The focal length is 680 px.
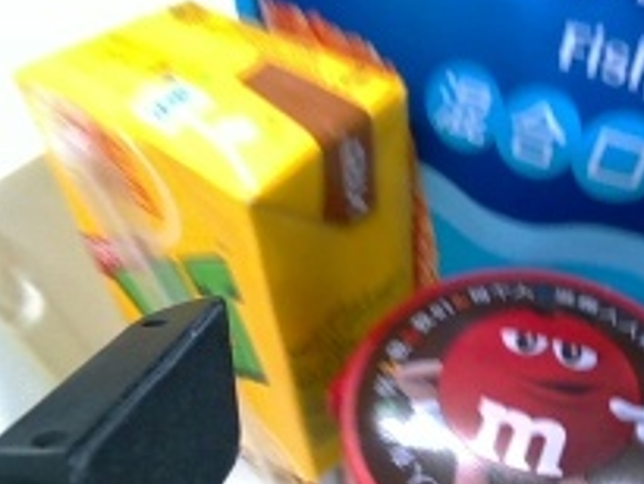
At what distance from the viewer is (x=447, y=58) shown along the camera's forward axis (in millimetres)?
126

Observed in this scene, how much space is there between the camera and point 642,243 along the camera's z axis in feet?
0.397

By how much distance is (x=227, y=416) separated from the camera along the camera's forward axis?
0.312 ft

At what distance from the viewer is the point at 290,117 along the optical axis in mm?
119

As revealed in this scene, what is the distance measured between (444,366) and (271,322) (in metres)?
0.033

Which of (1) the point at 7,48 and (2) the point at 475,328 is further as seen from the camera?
(1) the point at 7,48

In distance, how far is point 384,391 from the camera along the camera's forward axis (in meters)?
0.113

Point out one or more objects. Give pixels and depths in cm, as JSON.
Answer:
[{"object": "tub", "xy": [532, 454], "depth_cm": 9.9}]

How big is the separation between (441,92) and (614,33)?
0.115ft

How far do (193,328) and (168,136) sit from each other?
42 millimetres

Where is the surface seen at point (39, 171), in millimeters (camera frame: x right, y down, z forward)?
(-62, -16, 171)

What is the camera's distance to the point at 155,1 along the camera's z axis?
16.54 inches

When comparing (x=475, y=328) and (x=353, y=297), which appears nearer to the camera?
(x=475, y=328)

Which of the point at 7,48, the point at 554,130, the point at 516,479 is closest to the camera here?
the point at 516,479

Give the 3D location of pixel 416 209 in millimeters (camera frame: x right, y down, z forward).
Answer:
(21, -7, 149)

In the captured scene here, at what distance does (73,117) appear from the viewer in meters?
0.134

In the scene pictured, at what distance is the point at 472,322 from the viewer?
0.400 feet

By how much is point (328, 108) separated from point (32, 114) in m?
0.061
